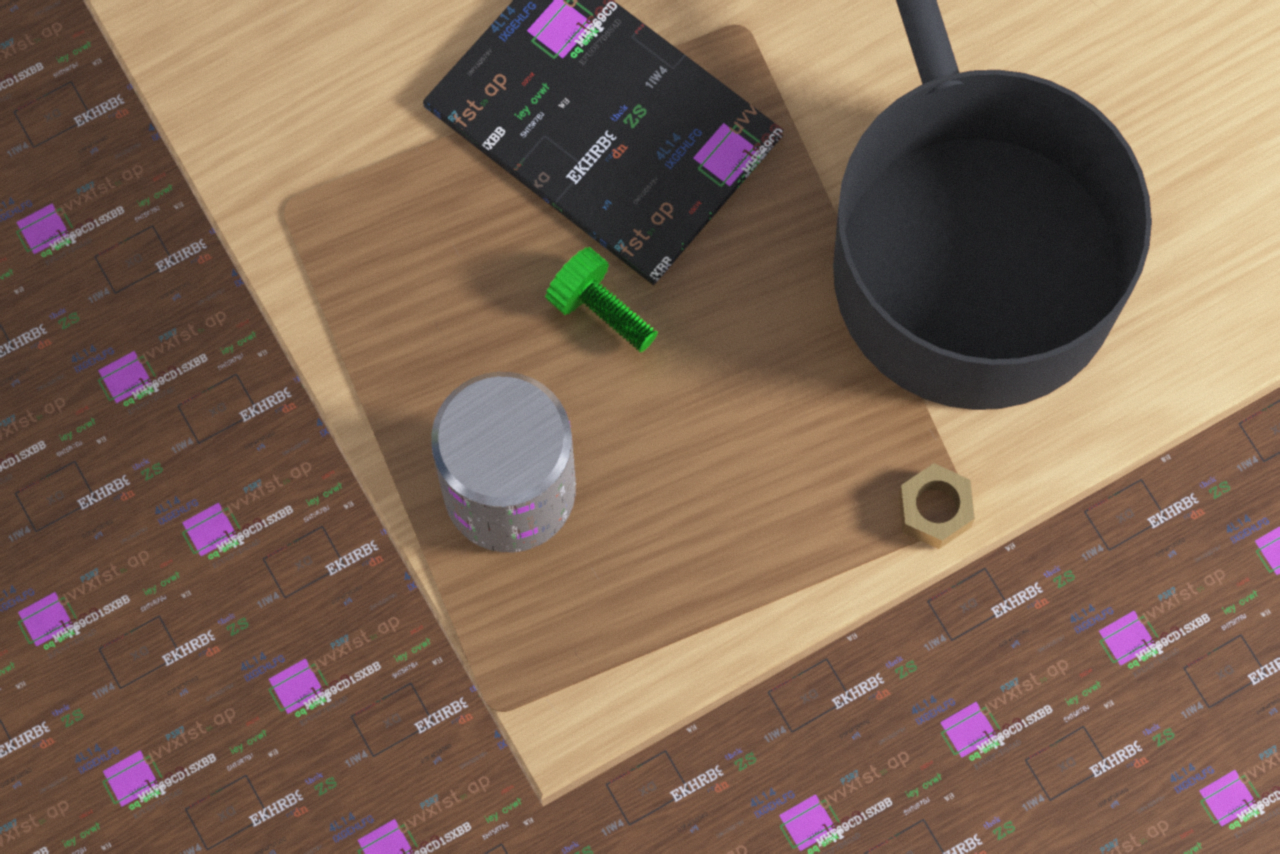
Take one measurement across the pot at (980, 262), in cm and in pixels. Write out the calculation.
Physical size ≈ 18.9 cm
Edge pixels: (938, 403), (1037, 77)
Size in pixels = √((1037 - 938)² + (403 - 77)²) = 341 px
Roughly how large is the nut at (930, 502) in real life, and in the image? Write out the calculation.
Physical size ≈ 4.3 cm
Edge pixels: (900, 489), (972, 522)
Size in pixels = √((972 - 900)² + (522 - 489)²) = 79 px
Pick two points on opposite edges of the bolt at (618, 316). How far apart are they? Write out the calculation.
Physical size ≈ 6.5 cm
Edge pixels: (562, 267), (650, 344)
Size in pixels = √((650 - 562)² + (344 - 267)²) = 117 px
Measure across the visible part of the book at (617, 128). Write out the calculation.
Physical size ≈ 17.4 cm
Edge pixels: (488, 28), (720, 208)
Size in pixels = √((720 - 488)² + (208 - 28)²) = 294 px
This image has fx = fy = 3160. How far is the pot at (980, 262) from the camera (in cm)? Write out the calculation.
Distance from the camera = focal length · physical size / size in pixels = 3160 · 18.9 / 341 = 175.1 cm
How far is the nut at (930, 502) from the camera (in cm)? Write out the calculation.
Distance from the camera = focal length · physical size / size in pixels = 3160 · 4.3 / 79 = 172.0 cm
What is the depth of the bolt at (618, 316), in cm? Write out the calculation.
Distance from the camera = focal length · physical size / size in pixels = 3160 · 6.5 / 117 = 175.6 cm
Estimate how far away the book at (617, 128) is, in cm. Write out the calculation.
Distance from the camera = focal length · physical size / size in pixels = 3160 · 17.4 / 294 = 187.0 cm
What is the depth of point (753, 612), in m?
1.750
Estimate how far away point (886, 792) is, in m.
2.555
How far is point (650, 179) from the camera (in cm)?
180.8
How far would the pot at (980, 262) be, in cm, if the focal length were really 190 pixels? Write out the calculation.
Distance from the camera = focal length · physical size / size in pixels = 190 · 18.9 / 341 = 10.5 cm
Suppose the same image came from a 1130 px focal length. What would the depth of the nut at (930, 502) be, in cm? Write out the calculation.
Distance from the camera = focal length · physical size / size in pixels = 1130 · 4.3 / 79 = 61.5 cm
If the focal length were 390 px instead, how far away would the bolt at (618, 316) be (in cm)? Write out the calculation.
Distance from the camera = focal length · physical size / size in pixels = 390 · 6.5 / 117 = 21.7 cm
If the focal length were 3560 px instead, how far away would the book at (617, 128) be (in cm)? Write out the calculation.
Distance from the camera = focal length · physical size / size in pixels = 3560 · 17.4 / 294 = 210.7 cm
